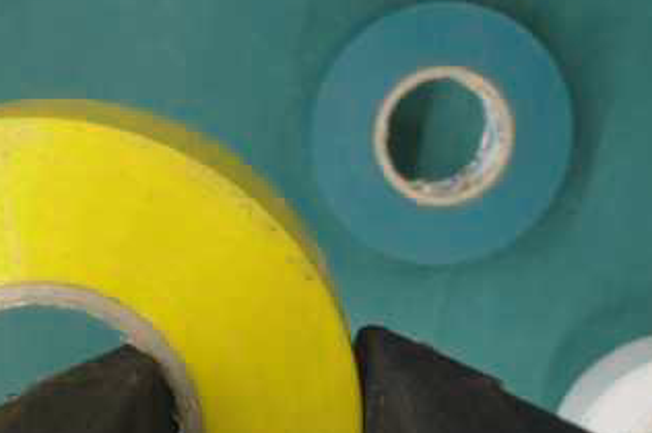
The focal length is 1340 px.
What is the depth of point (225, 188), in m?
0.133
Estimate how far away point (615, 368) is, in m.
0.379
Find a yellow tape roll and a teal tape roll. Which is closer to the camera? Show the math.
Yellow tape roll: pixel (25, 198), depth ≈ 13.2 cm
Teal tape roll: pixel (452, 219), depth ≈ 35.9 cm
Compare the depths: 13.2 < 35.9
Answer: yellow tape roll
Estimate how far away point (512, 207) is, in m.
0.359
